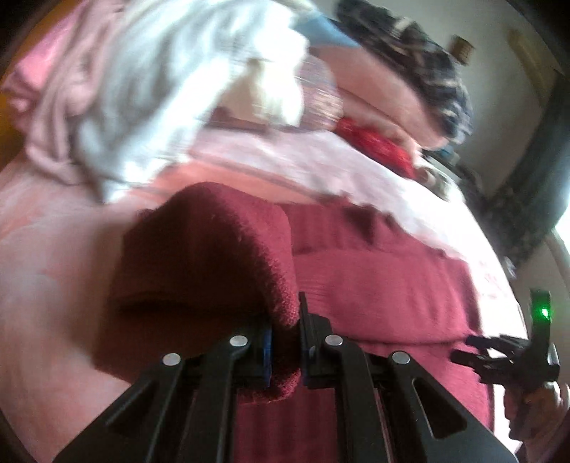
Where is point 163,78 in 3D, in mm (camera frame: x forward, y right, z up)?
(180, -147, 200)

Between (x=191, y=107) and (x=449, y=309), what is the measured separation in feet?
1.486

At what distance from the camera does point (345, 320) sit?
0.200 meters

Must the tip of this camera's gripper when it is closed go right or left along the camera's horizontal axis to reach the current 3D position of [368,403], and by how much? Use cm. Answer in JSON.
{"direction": "right", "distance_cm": 2.3}

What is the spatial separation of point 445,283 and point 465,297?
2.39 inches

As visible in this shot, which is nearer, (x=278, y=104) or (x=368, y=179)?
(x=278, y=104)

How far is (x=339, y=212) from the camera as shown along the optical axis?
12.43 inches

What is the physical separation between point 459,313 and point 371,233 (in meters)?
0.204

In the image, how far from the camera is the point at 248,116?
1.020 feet

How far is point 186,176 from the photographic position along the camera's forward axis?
0.287 meters

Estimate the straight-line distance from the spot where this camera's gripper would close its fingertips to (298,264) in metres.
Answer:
0.094

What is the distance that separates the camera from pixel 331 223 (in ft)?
0.964

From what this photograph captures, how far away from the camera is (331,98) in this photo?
0.359m

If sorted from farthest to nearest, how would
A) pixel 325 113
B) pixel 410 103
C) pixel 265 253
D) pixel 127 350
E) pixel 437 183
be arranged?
pixel 437 183
pixel 410 103
pixel 325 113
pixel 127 350
pixel 265 253

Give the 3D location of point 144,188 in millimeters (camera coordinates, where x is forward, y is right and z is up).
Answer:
(250, -190, 73)

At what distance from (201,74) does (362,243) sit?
0.309 m

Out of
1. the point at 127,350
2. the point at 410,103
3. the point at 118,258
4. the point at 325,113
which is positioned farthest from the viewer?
the point at 410,103

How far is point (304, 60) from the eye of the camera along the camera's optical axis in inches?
14.01

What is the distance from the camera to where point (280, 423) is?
0.128 meters

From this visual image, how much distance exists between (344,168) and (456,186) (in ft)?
1.881

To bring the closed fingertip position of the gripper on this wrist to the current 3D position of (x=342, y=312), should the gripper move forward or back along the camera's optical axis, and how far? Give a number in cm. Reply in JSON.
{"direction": "forward", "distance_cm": 7.4}

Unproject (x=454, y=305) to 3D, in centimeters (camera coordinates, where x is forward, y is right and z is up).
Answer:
(26.0, 27.1, -10.2)

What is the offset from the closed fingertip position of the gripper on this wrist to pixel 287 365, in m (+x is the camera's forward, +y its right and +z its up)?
(-0.044, 0.002, -0.020)

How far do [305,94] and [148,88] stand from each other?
277mm

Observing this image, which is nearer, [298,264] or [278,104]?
[298,264]

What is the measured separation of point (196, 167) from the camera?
0.305 metres

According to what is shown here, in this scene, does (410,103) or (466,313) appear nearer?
(466,313)
